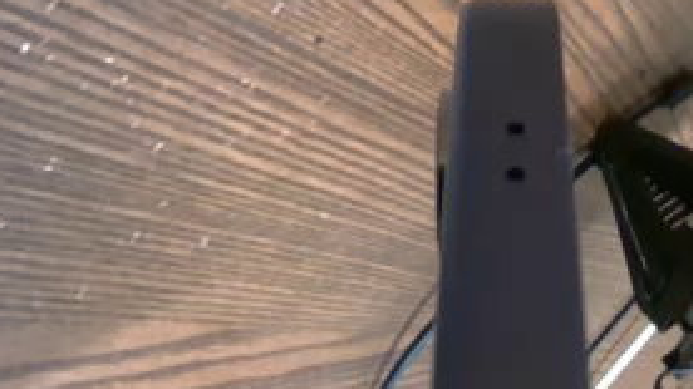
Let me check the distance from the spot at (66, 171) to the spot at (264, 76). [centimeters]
The distance is about 5.1 cm.

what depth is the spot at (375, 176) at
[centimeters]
Estimated at 27.0 cm.

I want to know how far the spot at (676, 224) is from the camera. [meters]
That's 0.313 m.

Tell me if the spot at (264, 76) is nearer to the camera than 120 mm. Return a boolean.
False

